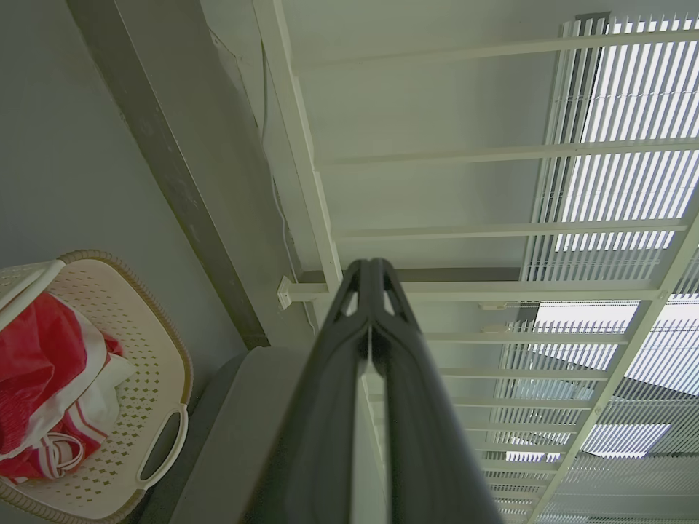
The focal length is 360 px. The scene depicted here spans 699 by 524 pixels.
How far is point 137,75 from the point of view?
535 mm

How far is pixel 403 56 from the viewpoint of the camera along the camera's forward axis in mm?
576

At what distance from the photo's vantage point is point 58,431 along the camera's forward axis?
0.433 m

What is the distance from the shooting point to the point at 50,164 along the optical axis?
18.42 inches

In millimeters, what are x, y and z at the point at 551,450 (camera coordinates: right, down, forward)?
(798, 745, 1392)

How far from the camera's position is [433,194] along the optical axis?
1.068 meters

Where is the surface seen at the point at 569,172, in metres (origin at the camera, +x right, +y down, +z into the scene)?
(0.555, -0.225, 0.874)

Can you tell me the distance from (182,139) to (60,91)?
180 mm

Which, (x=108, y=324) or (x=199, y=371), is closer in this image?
(x=108, y=324)

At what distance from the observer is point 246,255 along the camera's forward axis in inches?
33.18

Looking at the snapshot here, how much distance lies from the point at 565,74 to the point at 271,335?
0.942 metres

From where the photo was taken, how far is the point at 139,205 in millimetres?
620

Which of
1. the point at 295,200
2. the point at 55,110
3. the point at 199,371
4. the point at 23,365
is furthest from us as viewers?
the point at 295,200

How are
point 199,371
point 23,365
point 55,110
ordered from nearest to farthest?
point 23,365 → point 55,110 → point 199,371

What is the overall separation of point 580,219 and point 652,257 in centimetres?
28.4

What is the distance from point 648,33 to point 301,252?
988 mm

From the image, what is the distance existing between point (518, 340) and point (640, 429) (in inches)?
41.37

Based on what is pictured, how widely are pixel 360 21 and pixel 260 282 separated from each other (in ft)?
2.135

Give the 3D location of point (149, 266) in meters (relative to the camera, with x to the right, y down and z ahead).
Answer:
(-0.357, 0.008, 0.642)

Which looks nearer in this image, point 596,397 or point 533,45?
point 533,45

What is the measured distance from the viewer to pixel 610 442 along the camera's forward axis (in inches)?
64.36

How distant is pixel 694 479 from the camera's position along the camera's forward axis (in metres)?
1.781

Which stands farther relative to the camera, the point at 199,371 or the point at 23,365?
the point at 199,371
